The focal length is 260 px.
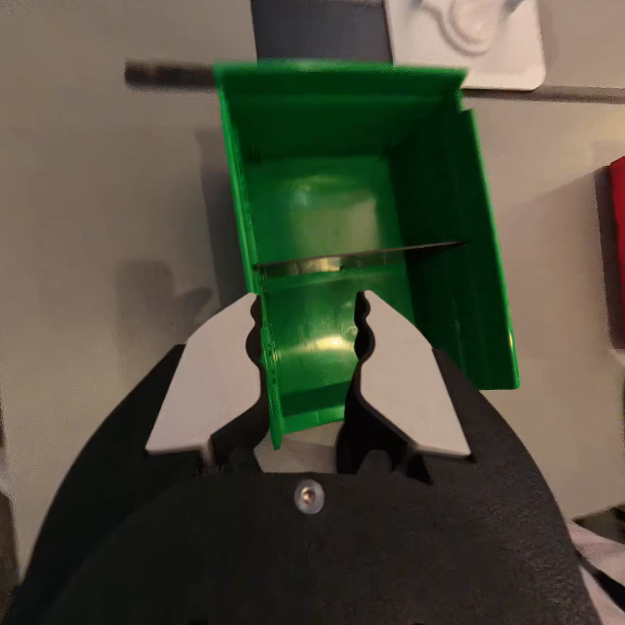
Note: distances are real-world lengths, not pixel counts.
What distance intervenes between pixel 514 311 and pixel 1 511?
822 mm

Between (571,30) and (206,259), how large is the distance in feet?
2.00

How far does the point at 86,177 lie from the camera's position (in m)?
0.26

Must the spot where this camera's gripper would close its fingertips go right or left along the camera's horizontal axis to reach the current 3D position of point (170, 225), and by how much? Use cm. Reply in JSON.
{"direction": "left", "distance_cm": 14.6}

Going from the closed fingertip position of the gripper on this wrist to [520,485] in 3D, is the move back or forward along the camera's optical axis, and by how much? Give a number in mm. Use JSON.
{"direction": "back", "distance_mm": 89}

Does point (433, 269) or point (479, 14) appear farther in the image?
point (479, 14)

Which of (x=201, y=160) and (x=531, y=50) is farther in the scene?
(x=531, y=50)

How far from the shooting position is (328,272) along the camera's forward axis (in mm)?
300

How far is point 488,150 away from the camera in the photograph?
0.35 meters

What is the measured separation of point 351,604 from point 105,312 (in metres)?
0.30

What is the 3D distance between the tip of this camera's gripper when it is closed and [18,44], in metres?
0.39

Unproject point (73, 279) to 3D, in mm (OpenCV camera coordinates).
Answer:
(-230, -32, 252)

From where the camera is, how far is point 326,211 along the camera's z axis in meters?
0.30

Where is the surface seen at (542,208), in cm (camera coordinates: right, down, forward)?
(31.7, -14.4, 36.1)

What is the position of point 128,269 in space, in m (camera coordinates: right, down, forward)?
(-0.183, -0.043, 0.262)

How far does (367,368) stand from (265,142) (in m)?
0.27

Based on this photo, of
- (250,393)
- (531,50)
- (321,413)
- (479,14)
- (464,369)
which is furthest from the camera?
(531,50)

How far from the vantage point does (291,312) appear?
289 mm

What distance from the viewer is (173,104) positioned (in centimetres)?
27.6

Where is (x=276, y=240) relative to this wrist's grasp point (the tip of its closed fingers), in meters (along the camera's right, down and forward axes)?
(-0.039, -0.071, 0.145)

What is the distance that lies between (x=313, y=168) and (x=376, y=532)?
1.067ft

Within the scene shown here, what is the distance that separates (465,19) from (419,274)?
0.34m

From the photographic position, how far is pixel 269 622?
0.04 m

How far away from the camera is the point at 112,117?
265 millimetres

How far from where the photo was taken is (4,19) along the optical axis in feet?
0.82

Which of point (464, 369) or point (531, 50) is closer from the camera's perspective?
point (464, 369)

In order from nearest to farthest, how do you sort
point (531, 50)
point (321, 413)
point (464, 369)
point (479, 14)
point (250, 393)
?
point (250, 393)
point (321, 413)
point (464, 369)
point (479, 14)
point (531, 50)
